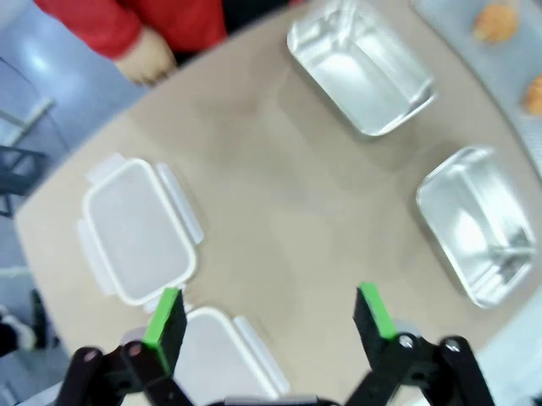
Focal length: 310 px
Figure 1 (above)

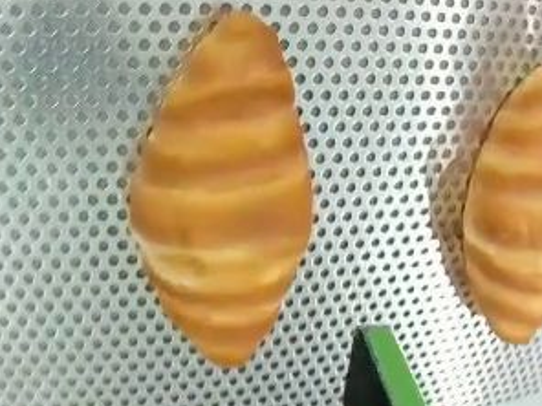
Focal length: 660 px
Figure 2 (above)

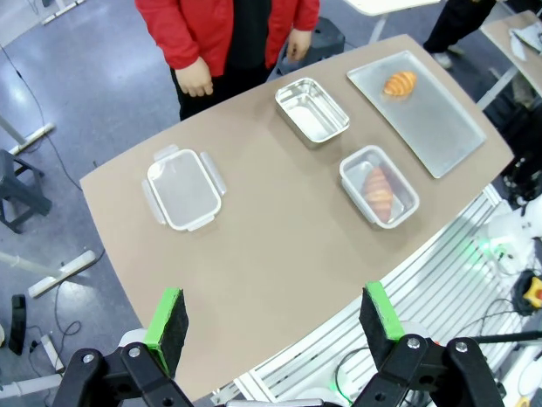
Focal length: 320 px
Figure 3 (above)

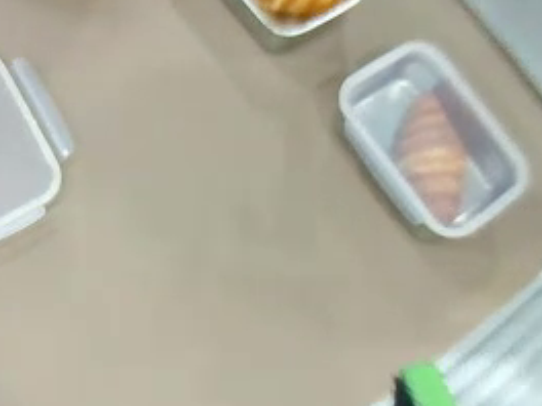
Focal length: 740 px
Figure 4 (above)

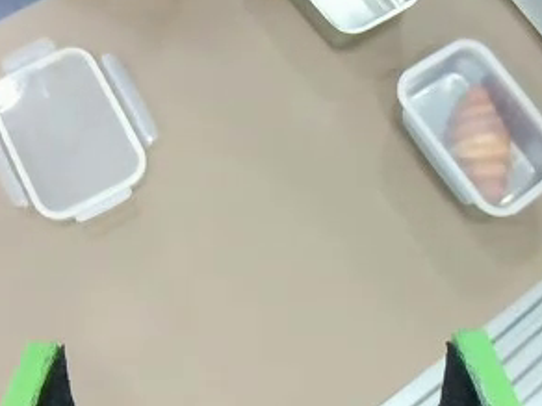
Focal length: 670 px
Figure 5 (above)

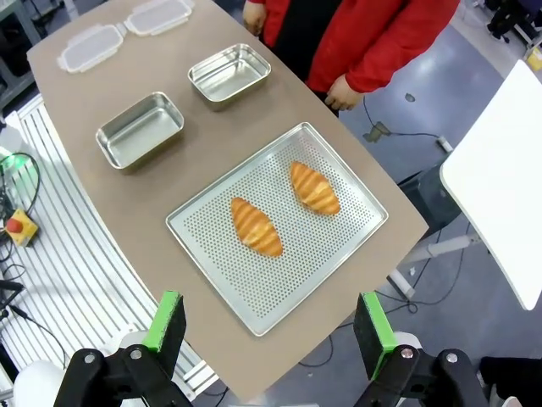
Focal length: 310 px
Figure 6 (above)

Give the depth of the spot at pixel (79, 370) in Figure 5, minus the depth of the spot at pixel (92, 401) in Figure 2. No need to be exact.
34cm
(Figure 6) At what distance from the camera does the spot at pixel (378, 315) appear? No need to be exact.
11cm
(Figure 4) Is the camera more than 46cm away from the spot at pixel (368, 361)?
yes
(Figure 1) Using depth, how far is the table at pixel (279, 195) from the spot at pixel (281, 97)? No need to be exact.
14cm
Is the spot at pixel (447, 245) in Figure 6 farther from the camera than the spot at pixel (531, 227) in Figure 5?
yes
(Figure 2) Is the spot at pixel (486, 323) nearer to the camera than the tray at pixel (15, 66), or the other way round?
the tray at pixel (15, 66)
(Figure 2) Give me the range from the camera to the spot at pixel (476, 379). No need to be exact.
37cm
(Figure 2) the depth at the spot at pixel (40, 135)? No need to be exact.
25cm
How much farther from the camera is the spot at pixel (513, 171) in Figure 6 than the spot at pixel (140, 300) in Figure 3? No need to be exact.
21cm
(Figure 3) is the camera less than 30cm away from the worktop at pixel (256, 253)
no
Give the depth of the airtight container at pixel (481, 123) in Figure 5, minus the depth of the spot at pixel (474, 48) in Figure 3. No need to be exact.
-167cm
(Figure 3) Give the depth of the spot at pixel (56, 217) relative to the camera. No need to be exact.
157cm
